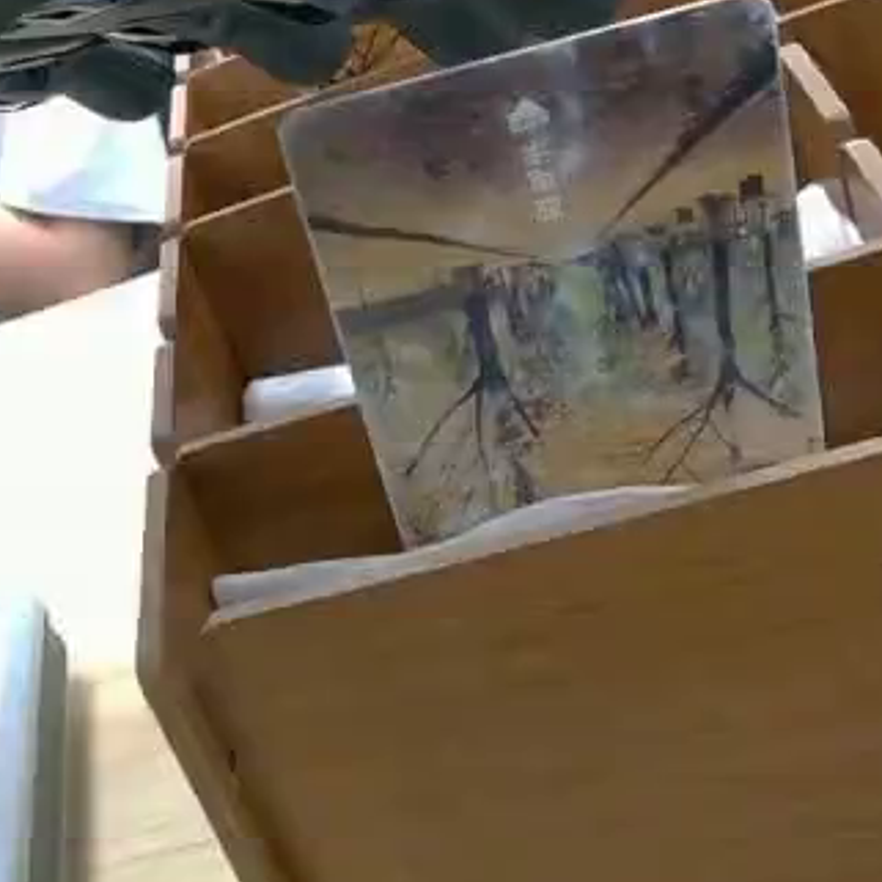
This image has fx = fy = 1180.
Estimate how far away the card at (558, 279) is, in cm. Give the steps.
Physical span ≈ 4.9 cm
Edge pixels: (341, 336), (795, 218)
Span in the image = √((795 - 341)² + (336 - 218)²) = 469 px
Depth = focal length × physical span / span in the image = 1180 × 4.9 / 469 = 12.3 cm
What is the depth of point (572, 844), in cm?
13.3
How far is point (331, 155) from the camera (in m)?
0.12
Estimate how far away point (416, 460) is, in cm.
13.9
